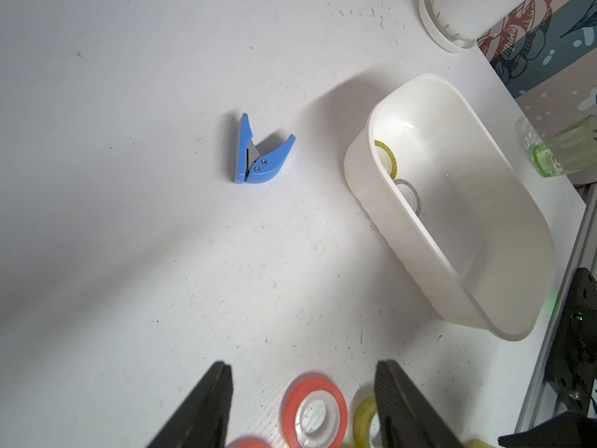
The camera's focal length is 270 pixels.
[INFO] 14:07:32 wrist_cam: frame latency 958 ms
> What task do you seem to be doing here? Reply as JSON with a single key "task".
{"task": "putting rolls of tape into a container"}
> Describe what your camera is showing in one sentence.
A white table holds an open white plastic bin with a couple of rings inside, a small blue tool, and several colored tape rolls near the dark gripper fingers.
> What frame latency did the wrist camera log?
958 ms
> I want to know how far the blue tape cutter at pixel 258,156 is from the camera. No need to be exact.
237 millimetres.
